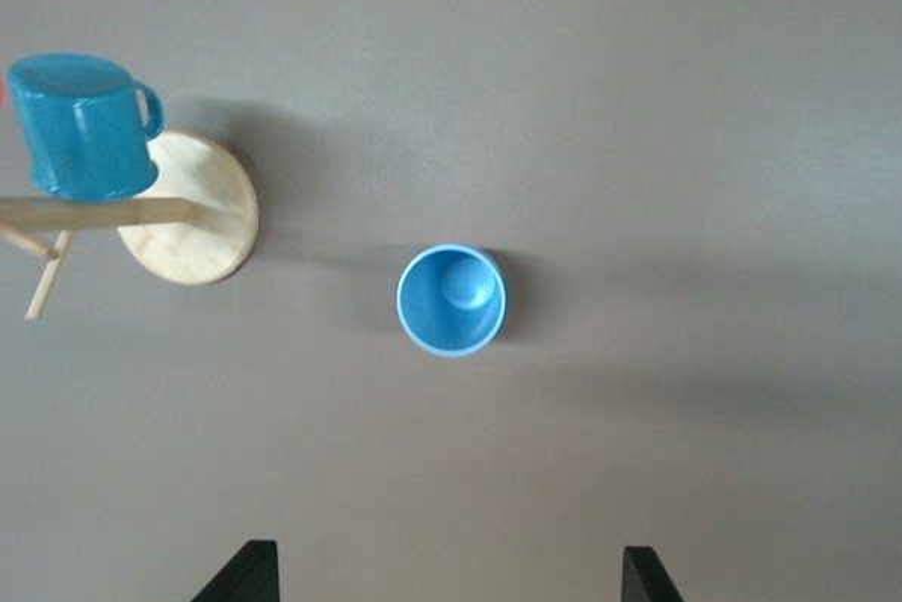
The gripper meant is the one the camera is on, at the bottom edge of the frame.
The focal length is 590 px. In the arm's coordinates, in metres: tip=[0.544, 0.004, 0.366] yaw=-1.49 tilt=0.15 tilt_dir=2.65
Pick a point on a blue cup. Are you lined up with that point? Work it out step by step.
Blue cup: pixel (79, 109)
Going straight down, the gripper lands at: (511, 336)
Error right in the image ≈ -0.252 m
Error up in the image ≈ 0.171 m
Image right, in the arm's axes = (cos(yaw), sin(yaw)) = (cos(-1.49), sin(-1.49)) = (0.081, -0.997)
Image up, in the arm's axes = (-sin(yaw), cos(yaw)) = (0.997, 0.081)
Move = error right × image right + error up × image up = -0.252 × (0.081, -0.997) + 0.171 × (0.997, 0.081) = (0.150, 0.265) m
Target = tip + move = (0.544, 0.004) + (0.150, 0.265) = (0.694, 0.269) m
Distance to move = √(0.150² + 0.265²) = 0.305 m
Lined up (within 0.02 m)? 0.305 ≥ 0.02, so no
